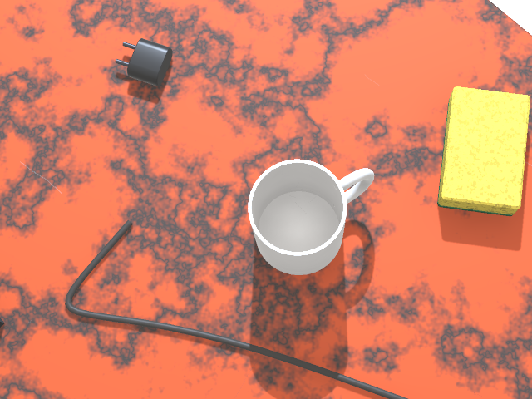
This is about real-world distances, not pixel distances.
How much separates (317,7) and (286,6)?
1.20 inches

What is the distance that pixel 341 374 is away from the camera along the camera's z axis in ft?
2.75

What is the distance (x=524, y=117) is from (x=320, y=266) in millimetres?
232

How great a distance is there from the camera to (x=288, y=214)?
87.7 centimetres

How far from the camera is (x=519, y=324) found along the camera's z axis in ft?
2.78

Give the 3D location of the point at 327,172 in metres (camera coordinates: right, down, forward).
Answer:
(0.051, -0.023, 0.783)

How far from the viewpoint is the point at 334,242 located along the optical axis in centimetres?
78.5

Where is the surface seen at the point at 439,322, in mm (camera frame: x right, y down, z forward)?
(157, 111, 851)

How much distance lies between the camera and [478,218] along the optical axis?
87.2cm

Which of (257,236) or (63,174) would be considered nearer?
(257,236)

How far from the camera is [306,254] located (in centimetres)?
76.8

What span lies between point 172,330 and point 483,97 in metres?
0.36

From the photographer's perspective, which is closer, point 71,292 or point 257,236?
point 257,236

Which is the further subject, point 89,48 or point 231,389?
point 89,48

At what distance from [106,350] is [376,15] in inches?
16.29

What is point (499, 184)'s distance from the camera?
0.84m

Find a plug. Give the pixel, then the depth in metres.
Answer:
(148, 61), 0.900 metres

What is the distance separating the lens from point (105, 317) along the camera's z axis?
0.86 m
